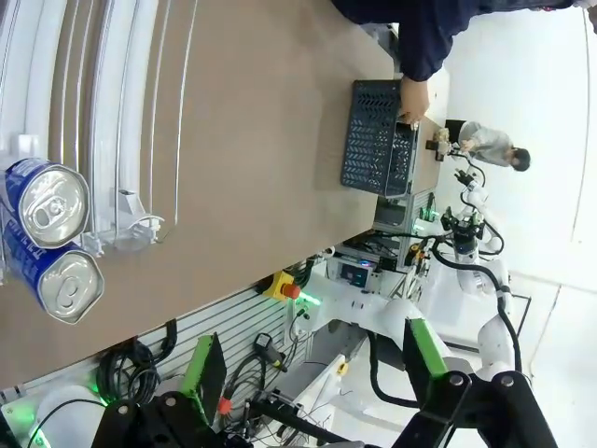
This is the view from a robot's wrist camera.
Please determine how far apart the spot at pixel (59, 182) and the dispenser at pixel (122, 93) are. A rough figure will do. Say it as you would aloud.

nineteen centimetres

Note to self: check how much farther the dispenser at pixel (122, 93) is from the camera than the blue cans at pixel (51, 191). A rough figure will do. Say it as you would aloud.

fourteen centimetres

Estimate how far from the lens the spot at pixel (575, 269) is. A rough figure will do. Say it as you would aloud.

three hundred fifty-one centimetres

